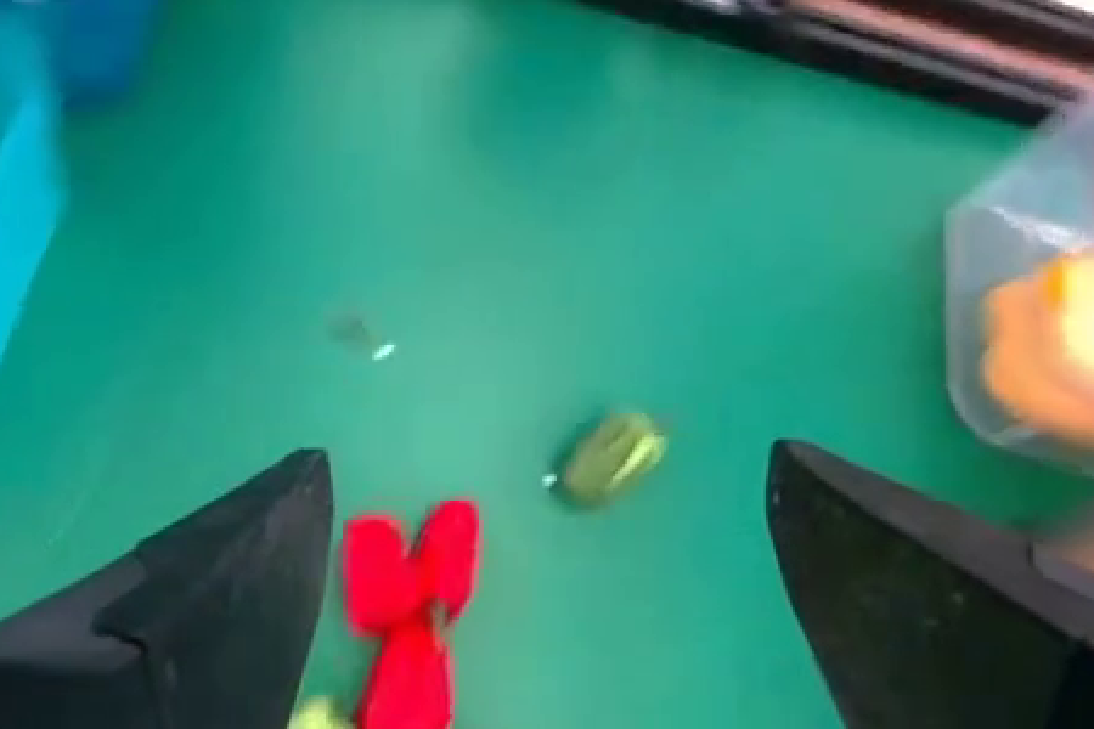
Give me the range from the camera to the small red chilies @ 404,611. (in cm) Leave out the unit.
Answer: 25.5
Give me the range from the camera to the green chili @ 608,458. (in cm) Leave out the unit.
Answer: 28.0
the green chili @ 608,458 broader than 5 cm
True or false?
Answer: false
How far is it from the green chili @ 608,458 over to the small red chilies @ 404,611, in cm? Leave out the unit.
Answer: 8.9
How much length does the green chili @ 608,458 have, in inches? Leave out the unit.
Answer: 1.5
